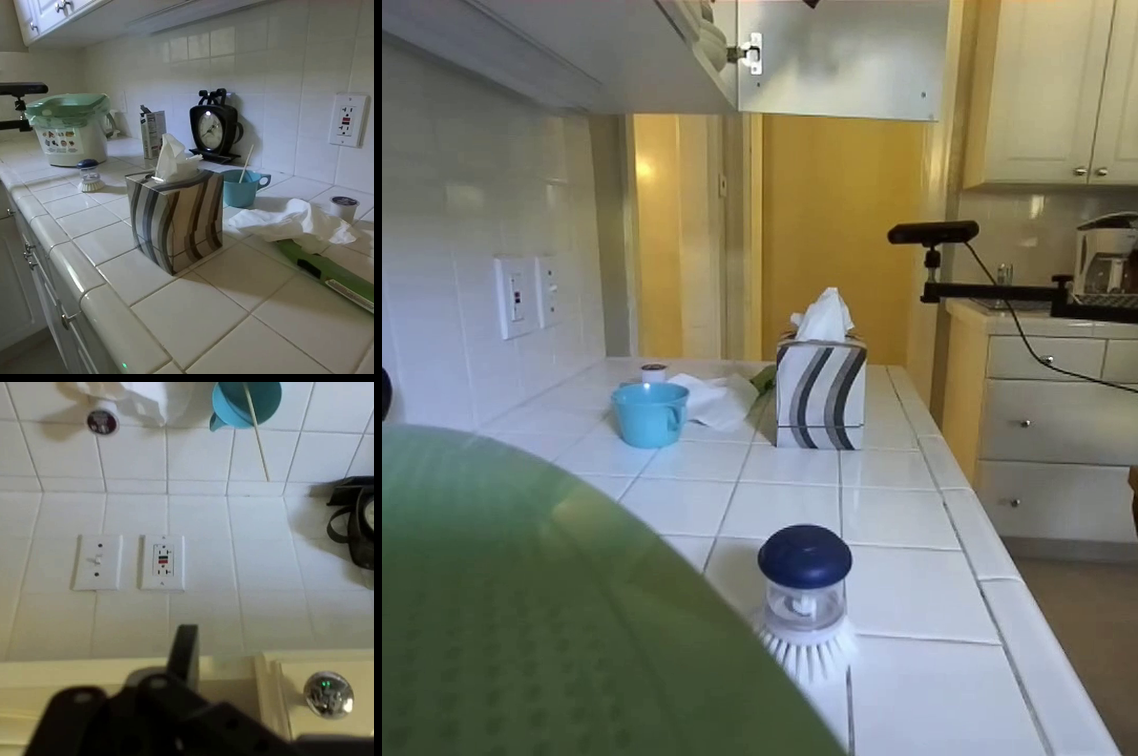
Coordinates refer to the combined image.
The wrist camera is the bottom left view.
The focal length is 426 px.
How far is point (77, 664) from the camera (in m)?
0.293
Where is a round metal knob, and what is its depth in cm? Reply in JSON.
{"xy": [329, 696], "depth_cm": 25.5}
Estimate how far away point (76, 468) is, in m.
0.737
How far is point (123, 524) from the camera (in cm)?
74.3
